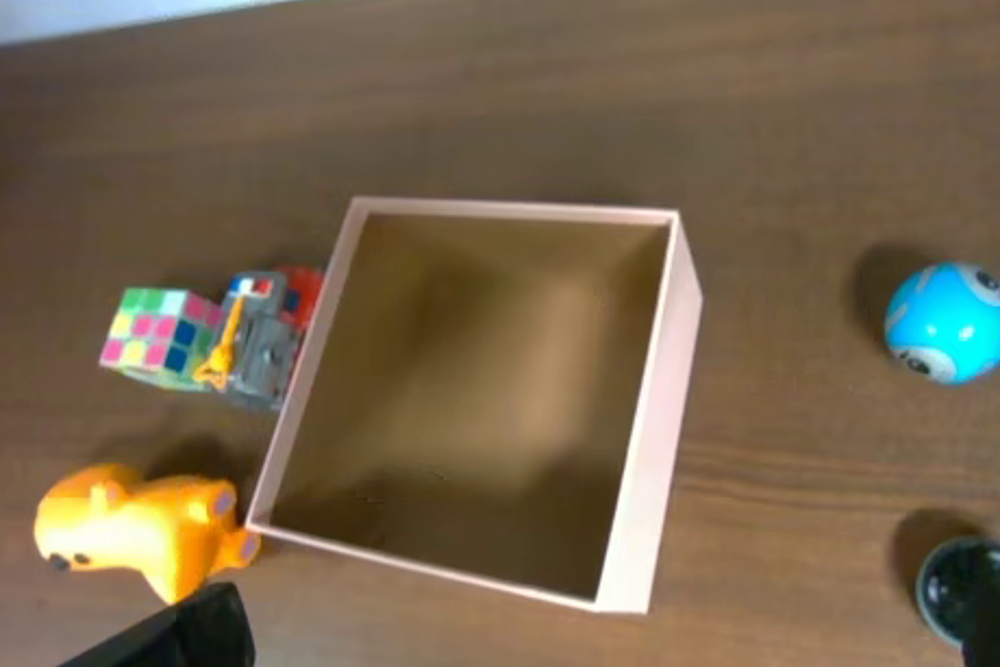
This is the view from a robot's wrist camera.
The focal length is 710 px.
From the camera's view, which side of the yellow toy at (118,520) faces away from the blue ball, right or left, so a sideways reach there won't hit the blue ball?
left
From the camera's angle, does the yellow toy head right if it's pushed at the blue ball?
yes
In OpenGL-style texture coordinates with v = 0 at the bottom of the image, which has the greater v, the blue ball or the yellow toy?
the blue ball
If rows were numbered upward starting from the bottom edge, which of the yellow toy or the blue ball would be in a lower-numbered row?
the yellow toy
